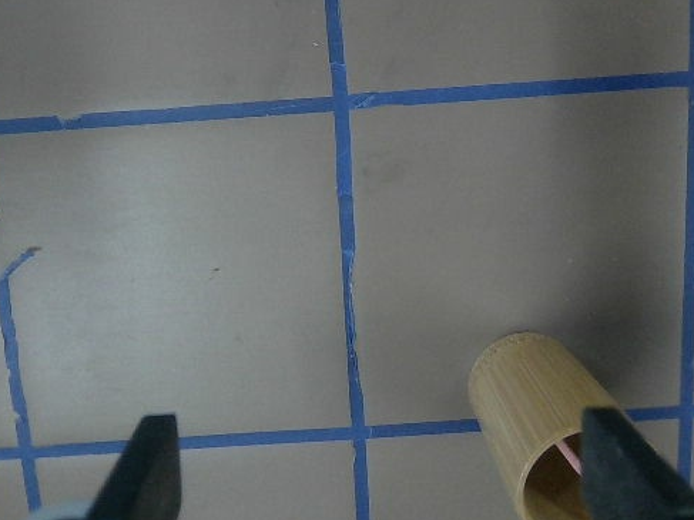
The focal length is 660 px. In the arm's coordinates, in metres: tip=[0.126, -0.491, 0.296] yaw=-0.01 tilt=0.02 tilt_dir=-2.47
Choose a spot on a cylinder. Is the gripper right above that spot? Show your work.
Cylinder: pixel (537, 435)
Where the gripper would land: (351, 226)
Gap right in the picture ≈ 0.097 m
Gap up in the picture ≈ -0.097 m
Picture right, in the arm's axes = (cos(yaw), sin(yaw)) = (cos(-0.01), sin(-0.01)) = (1.000, -0.010)
Picture up, in the arm's axes = (-sin(yaw), cos(yaw)) = (0.010, 1.000)
Move = gap right · picture right + gap up · picture up = 0.097 · (1.000, -0.010) + (-0.097) · (0.010, 1.000) = (0.096, -0.098) m
Target = tip + move = (0.126, -0.491) + (0.096, -0.098) = (0.222, -0.589) m
Length of the move = √(0.096² + (-0.098)²) = 0.137 m
Lined up (within 0.02 m)? 0.137 ≥ 0.02, so no
